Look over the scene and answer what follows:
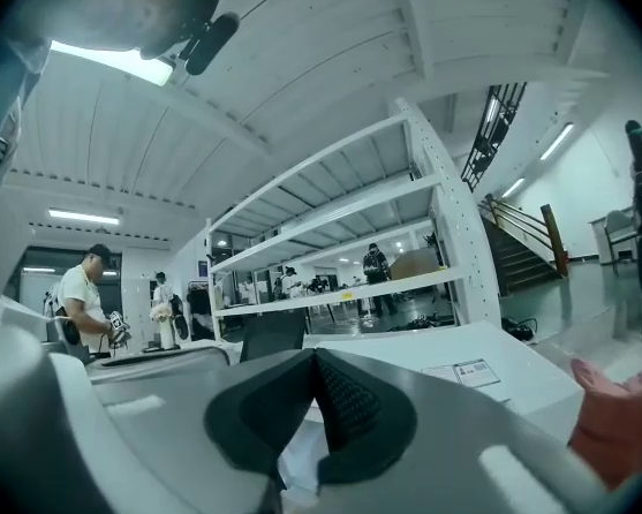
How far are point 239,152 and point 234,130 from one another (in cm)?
51.8

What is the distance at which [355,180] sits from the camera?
135.7 cm

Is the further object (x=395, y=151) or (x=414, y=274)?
(x=395, y=151)

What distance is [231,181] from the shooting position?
2511mm

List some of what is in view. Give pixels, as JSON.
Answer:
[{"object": "microwave", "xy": [474, 376]}]

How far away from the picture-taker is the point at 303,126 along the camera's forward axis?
1.814 m

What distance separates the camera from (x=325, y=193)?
1479mm

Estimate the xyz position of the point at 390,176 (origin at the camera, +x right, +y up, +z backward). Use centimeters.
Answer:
(58.0, 68.2, -135.3)

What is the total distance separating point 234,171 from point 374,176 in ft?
6.704

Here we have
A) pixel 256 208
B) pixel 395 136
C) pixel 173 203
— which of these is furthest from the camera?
pixel 173 203

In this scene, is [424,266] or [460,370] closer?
[460,370]

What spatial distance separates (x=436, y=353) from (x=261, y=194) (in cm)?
137.9

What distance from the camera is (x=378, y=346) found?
364 mm

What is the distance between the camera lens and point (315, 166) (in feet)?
3.656

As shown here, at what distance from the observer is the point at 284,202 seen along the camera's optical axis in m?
1.487

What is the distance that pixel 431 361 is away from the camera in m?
0.227

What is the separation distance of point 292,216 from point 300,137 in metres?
1.008

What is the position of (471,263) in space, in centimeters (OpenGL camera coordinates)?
(62.0, -1.9, -58.3)
